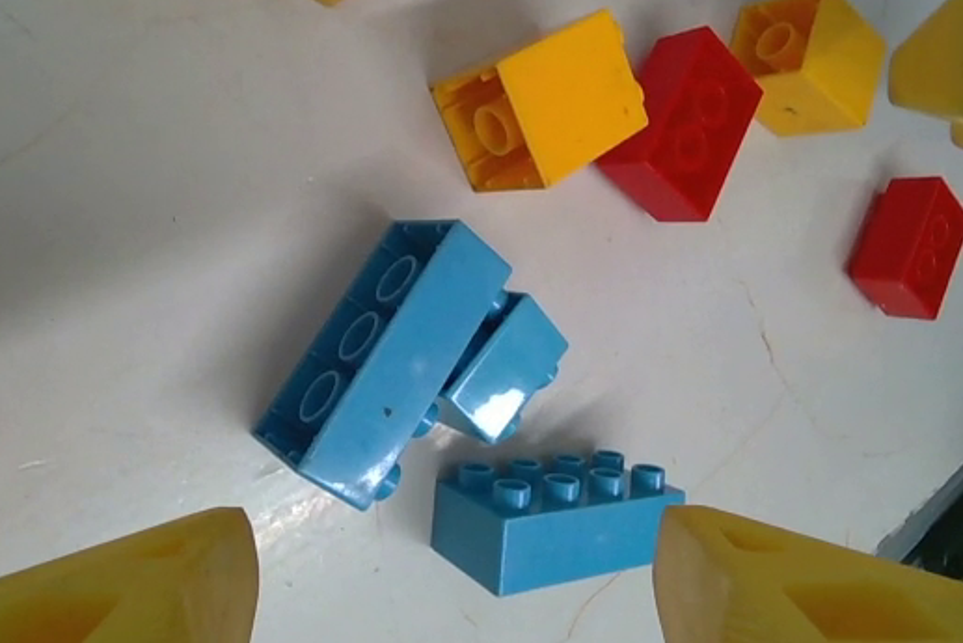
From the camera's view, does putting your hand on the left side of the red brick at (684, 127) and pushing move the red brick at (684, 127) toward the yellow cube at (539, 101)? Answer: no
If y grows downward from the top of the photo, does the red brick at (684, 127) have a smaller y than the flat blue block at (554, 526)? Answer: yes
